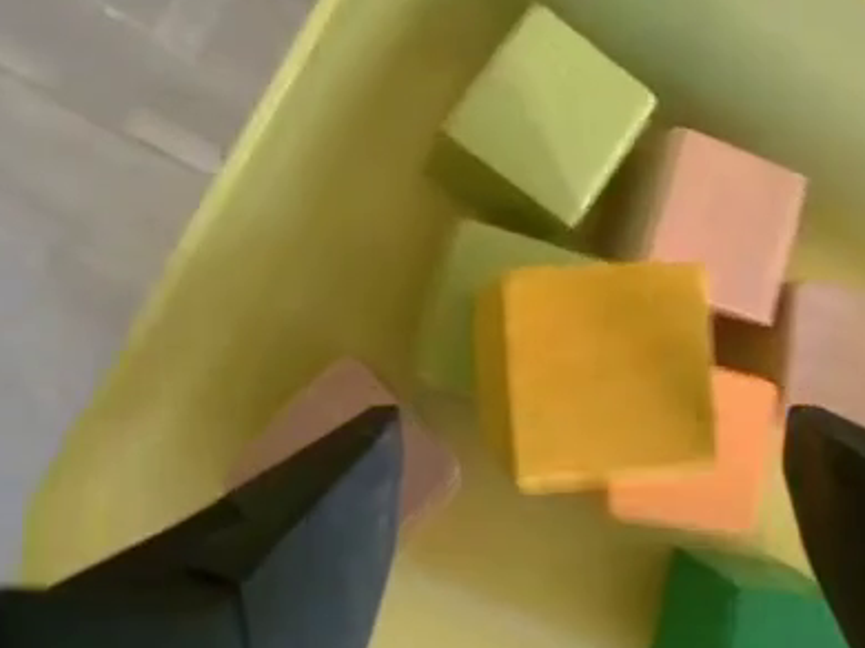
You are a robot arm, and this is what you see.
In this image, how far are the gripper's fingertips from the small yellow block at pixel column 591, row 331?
About 1.9 centimetres.
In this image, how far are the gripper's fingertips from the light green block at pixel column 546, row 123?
About 5.6 centimetres.
